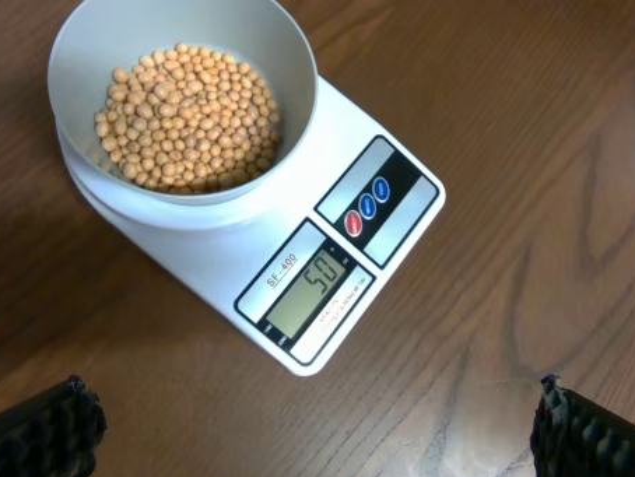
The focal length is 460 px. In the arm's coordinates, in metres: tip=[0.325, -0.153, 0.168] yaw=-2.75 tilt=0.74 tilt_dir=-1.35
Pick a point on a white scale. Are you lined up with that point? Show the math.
White scale: at (207, 259)
Going straight down, the gripper lands at: (272, 390)
Error right in the image ≈ -0.040 m
Error up in the image ≈ 0.069 m
Image right, in the arm's axes = (cos(yaw), sin(yaw)) = (cos(-2.75), sin(-2.75)) = (-0.924, -0.382)
Image up, in the arm's axes = (-sin(yaw), cos(yaw)) = (0.382, -0.924)
Move = error right · image right + error up · image up = -0.040 · (-0.924, -0.382) + 0.069 · (0.382, -0.924) = (0.063, -0.048) m
Target = tip + move = (0.325, -0.153) + (0.063, -0.048) = (0.388, -0.201) m
Length of the move = √(0.063² + (-0.048)²) = 0.079 m
Lined up (within 0.02 m)? 0.079 ≥ 0.02, so no
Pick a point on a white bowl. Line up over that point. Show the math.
White bowl: at (291, 49)
Going straight down, the gripper lands at: (272, 390)
Error right in the image ≈ -0.001 m
Error up in the image ≈ 0.169 m
Image right, in the arm's axes = (cos(yaw), sin(yaw)) = (cos(-2.75), sin(-2.75)) = (-0.924, -0.382)
Image up, in the arm's axes = (-sin(yaw), cos(yaw)) = (0.382, -0.924)
Move = error right · image right + error up · image up = -0.001 · (-0.924, -0.382) + 0.169 · (0.382, -0.924) = (0.065, -0.156) m
Target = tip + move = (0.325, -0.153) + (0.065, -0.156) = (0.390, -0.309) m
Length of the move = √(0.065² + (-0.156)²) = 0.169 m
Already lined up (within 0.02 m)? 0.169 ≥ 0.02, so no
